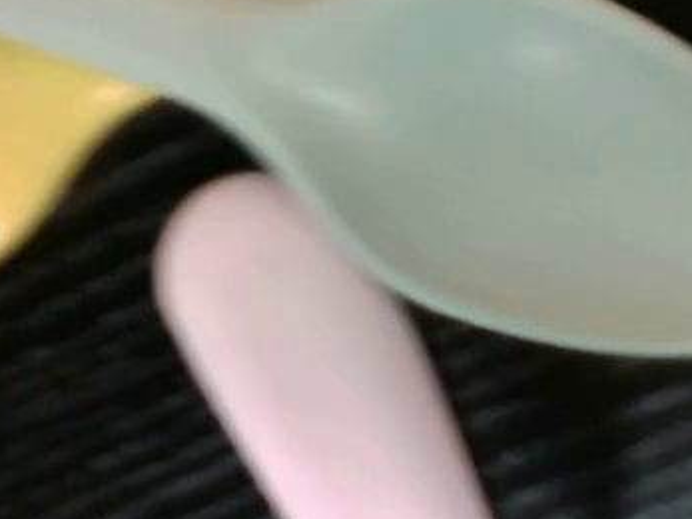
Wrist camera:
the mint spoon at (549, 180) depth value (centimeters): 11.8
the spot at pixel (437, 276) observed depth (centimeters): 11.9
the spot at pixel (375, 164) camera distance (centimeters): 11.8
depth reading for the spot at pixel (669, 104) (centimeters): 11.4
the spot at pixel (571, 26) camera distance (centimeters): 11.4
